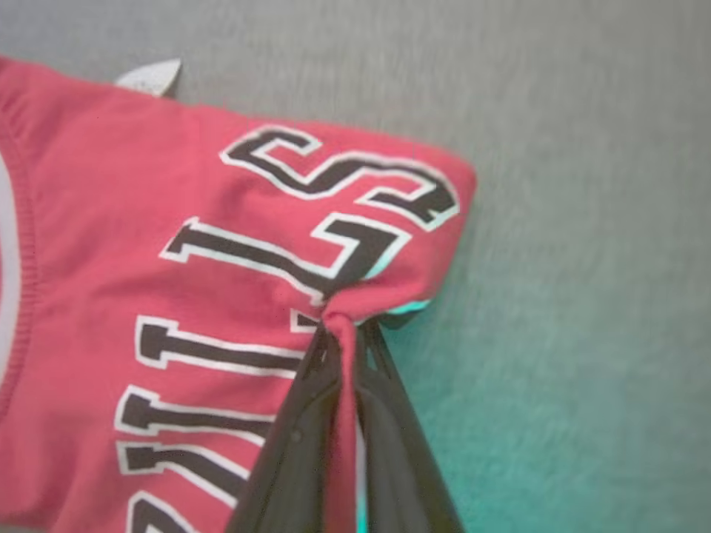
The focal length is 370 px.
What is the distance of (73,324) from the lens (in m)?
0.120

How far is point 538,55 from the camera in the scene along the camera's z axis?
145 millimetres

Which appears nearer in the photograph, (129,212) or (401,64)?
(129,212)

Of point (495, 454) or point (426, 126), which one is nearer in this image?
point (495, 454)

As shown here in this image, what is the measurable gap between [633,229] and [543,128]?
0.045 metres

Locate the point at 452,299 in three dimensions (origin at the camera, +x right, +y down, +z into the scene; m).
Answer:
(0.031, 0.011, 0.119)

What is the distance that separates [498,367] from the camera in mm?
111

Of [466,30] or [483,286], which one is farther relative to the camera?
[466,30]

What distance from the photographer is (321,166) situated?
4.66 inches

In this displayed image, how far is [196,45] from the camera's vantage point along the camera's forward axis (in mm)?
174

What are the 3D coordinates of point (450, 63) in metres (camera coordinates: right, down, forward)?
(0.037, -0.079, 0.149)

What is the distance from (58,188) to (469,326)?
15.7 cm

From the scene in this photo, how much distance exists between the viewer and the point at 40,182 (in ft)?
0.445

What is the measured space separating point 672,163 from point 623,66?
43 mm

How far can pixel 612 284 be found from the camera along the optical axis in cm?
11.4

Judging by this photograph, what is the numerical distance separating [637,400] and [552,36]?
0.135 metres

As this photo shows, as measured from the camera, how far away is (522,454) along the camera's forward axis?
10.4 centimetres
